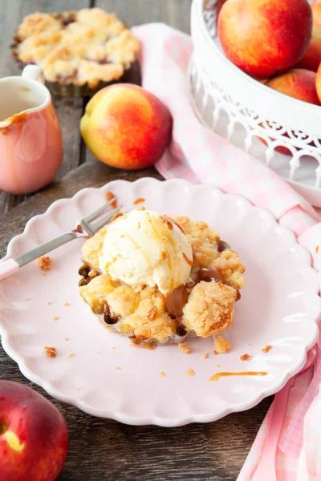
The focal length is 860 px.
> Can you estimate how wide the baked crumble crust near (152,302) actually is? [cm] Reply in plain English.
From the image, the width of the baked crumble crust near (152,302) is estimated at 10.4 centimeters.
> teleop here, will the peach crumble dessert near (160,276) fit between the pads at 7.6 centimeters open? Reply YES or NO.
NO.
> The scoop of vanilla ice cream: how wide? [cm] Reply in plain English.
The scoop of vanilla ice cream is approximately 5.9 centimeters in width.
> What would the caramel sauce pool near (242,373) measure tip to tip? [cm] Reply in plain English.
From one end to the other, the caramel sauce pool near (242,373) is roughly 3.6 centimeters.
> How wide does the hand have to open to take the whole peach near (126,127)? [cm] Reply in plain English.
From the image, the width of the whole peach near (126,127) is estimated at 7.2 centimeters.
